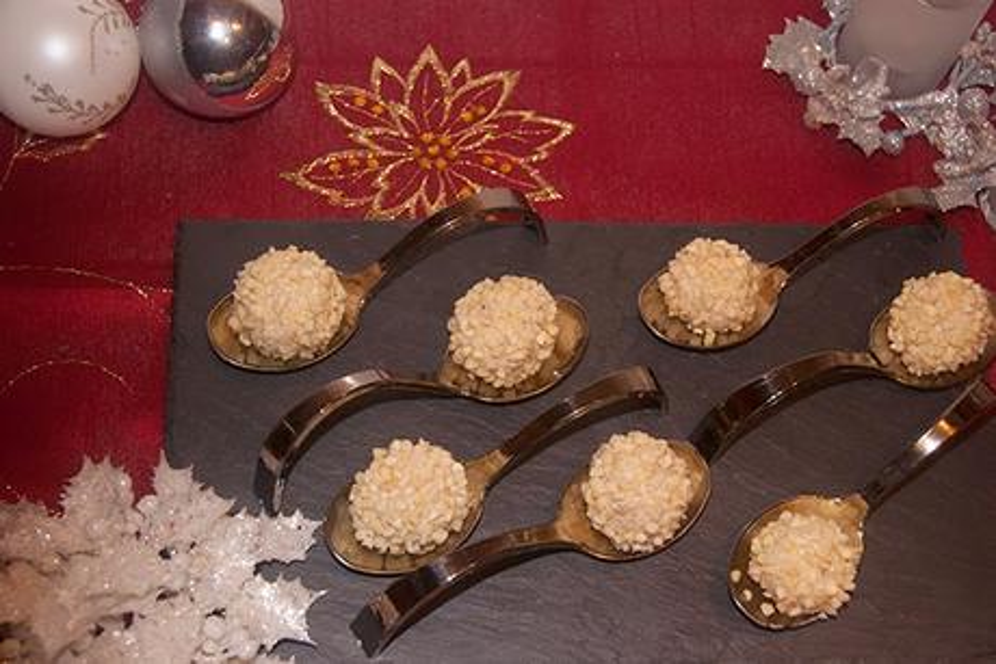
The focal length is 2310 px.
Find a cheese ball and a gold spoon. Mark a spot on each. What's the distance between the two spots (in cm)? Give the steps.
Cheese ball: at (408, 498), depth ≈ 67.9 cm
Gold spoon: at (505, 554), depth ≈ 68.3 cm
Offset across the image ≈ 3.3 cm
Depth offset = 68.3 - 67.9 = 0.4 cm
Distance = √(offset across the image² + depth offset²) = √(3.3² + 0.4²) = 3.3 cm
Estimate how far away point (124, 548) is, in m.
0.676
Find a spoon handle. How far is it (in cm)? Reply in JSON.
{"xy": [776, 396], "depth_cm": 71.0}
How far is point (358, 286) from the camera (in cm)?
73.3
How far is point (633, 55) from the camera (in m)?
0.821
